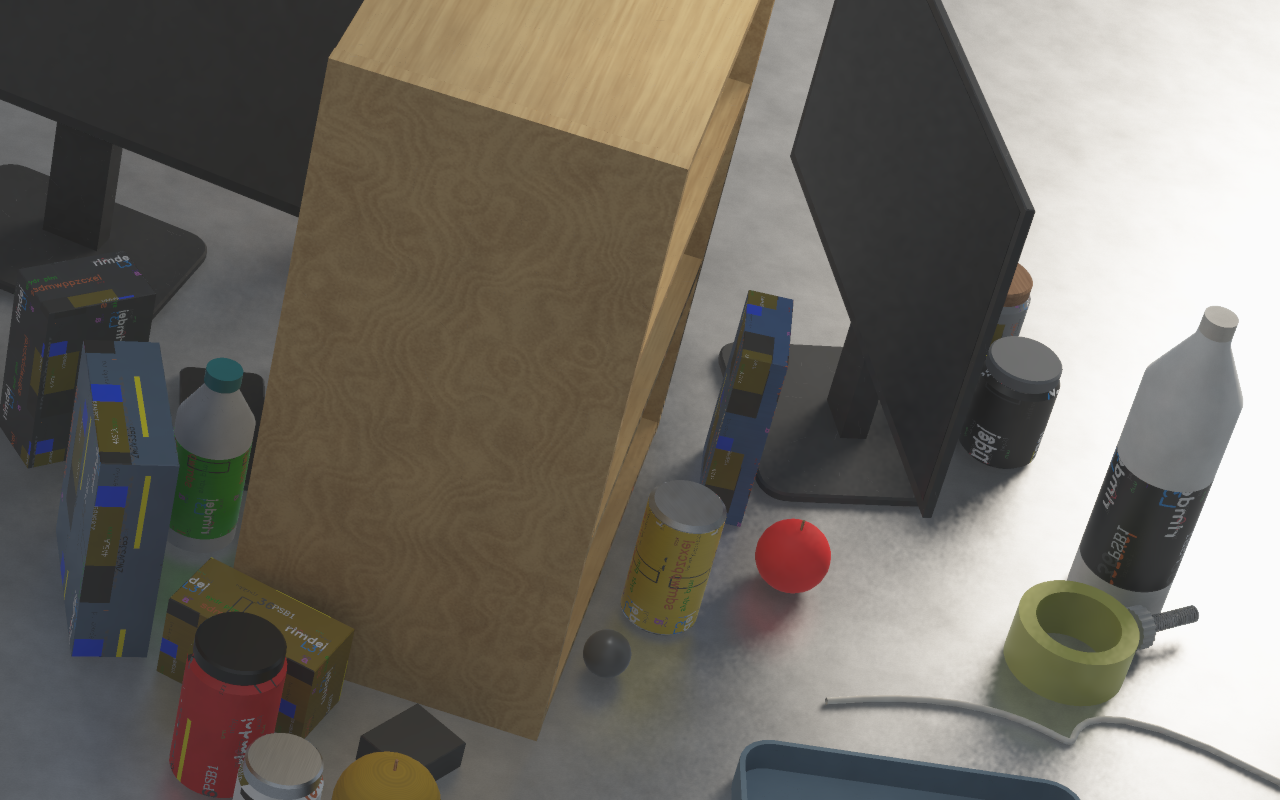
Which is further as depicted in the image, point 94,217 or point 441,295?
point 94,217

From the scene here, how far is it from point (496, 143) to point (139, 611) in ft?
1.724

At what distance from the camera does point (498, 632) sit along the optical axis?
9.247 feet

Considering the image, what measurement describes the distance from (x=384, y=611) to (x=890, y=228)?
600 mm

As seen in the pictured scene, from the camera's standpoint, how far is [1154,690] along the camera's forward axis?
3086 mm

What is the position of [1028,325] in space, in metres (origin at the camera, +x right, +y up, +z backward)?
(0.376, 0.072, -3.477)

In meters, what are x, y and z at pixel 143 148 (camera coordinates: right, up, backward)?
(-0.436, 0.221, -3.148)

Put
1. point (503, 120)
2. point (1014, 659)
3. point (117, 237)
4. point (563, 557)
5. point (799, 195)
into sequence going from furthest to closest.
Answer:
point (799, 195) → point (117, 237) → point (1014, 659) → point (563, 557) → point (503, 120)

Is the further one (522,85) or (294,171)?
(294,171)

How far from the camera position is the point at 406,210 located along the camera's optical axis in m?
2.610

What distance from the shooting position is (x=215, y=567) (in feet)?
9.309

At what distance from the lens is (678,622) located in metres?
2.997

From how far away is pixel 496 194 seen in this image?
2584 millimetres

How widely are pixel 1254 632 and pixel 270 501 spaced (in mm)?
924

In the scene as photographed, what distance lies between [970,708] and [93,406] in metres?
0.783

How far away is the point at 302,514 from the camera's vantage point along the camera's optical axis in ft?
9.171

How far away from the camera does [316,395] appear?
107.30 inches
